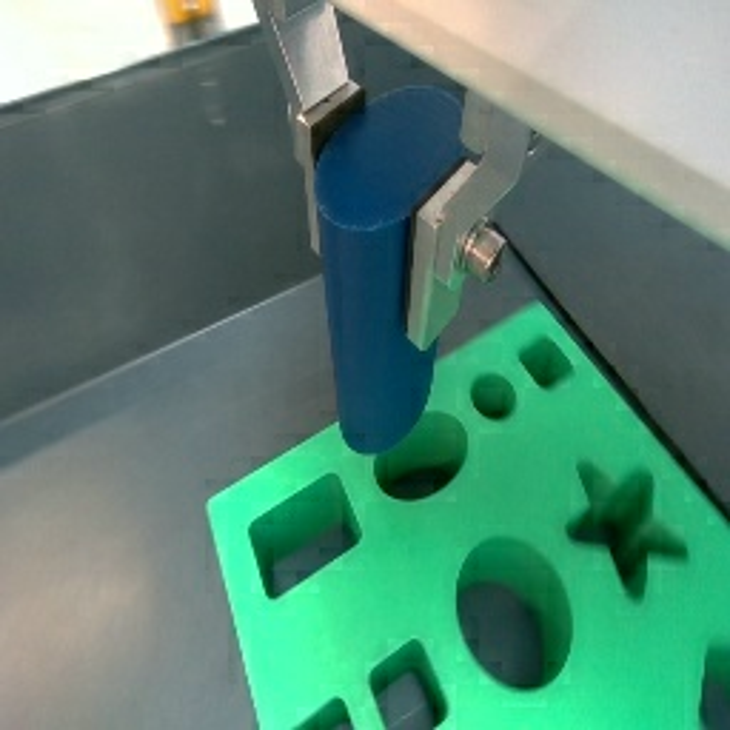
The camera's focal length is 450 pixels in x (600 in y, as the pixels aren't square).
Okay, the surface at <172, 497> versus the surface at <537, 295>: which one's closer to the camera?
The surface at <172, 497>
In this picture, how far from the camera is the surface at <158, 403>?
33.5 cm
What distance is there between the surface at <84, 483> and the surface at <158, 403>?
6.3 cm
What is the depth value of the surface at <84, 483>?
30.5 cm
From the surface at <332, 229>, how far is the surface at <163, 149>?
24.3 cm
